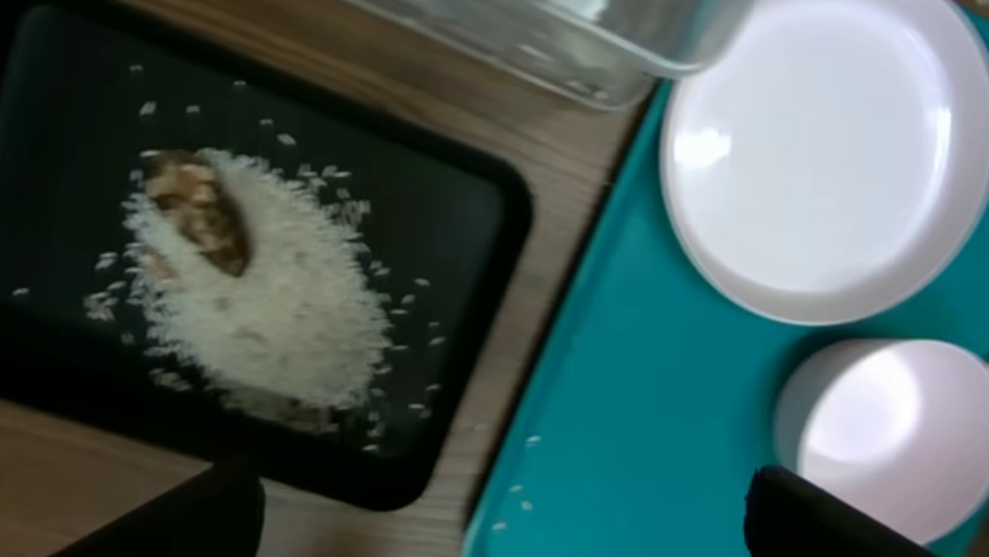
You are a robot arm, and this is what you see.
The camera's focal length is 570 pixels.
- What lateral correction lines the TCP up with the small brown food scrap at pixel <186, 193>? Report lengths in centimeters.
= left 15.1
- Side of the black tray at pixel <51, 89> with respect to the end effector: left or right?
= left
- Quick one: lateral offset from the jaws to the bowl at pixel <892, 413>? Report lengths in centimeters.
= right 23.7
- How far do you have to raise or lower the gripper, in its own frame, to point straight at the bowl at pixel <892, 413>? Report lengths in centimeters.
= down 14.8
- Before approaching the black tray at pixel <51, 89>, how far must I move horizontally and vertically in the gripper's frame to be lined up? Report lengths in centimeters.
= left 21.8 and up 4.0
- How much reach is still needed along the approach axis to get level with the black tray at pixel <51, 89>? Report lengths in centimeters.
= 21.0
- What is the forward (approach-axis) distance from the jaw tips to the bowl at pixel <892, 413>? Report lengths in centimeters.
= 20.4
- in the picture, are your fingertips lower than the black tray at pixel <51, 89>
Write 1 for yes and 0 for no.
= 1
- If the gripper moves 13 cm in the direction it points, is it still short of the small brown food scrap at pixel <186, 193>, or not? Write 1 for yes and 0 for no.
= 1
